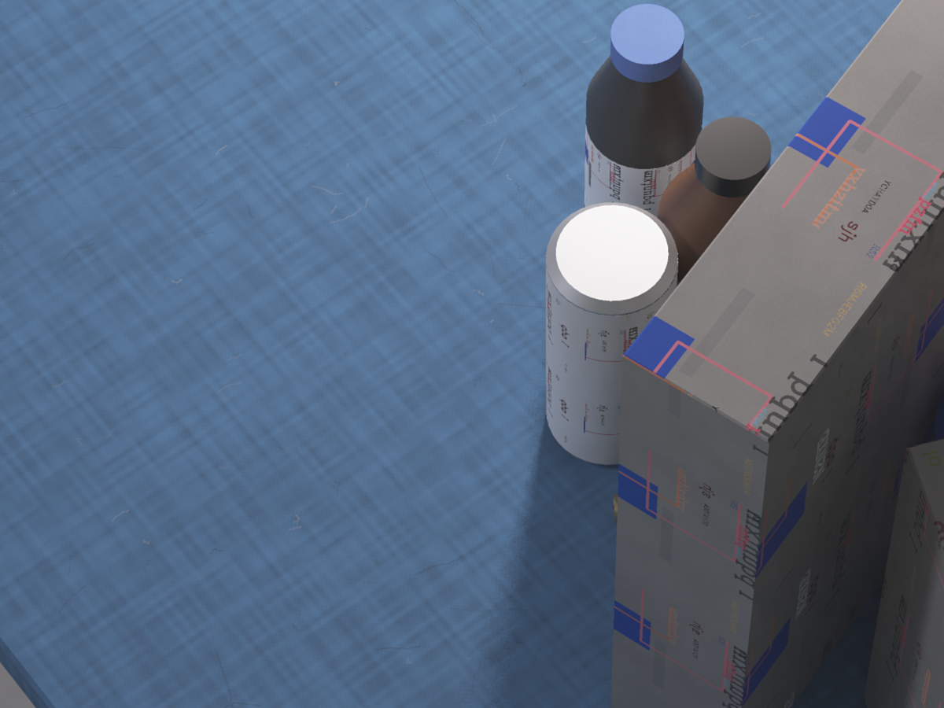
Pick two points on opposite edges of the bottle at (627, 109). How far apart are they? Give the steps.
Real size ≈ 4.9 cm
Endpoints: (586, 107), (703, 113)
Apparent size = sqrt((703 - 586)^2 + (113 - 107)^2) = 117 px
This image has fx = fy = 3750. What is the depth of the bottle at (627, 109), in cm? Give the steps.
Distance = focal length * real size / apparent size = 3750 * 4.9 / 117 = 157.1 cm
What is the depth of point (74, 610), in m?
1.57
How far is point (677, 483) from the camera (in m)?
1.34
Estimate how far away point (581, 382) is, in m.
1.54
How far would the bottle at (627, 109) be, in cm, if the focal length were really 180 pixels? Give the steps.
Distance = focal length * real size / apparent size = 180 * 4.9 / 117 = 7.5 cm
